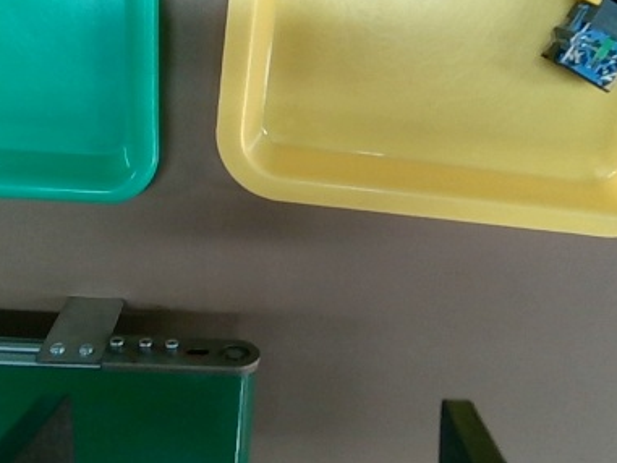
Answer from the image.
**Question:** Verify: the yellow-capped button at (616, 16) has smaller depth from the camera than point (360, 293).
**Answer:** Yes

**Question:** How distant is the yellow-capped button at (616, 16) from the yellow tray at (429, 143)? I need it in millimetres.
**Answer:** About 116 millimetres

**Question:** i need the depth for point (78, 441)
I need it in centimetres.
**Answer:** About 34.6 centimetres

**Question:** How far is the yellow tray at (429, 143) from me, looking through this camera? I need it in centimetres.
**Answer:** About 36.3 centimetres

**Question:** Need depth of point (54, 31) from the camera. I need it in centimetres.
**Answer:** About 32.6 centimetres

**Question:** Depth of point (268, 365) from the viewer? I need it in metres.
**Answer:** About 0.417 metres

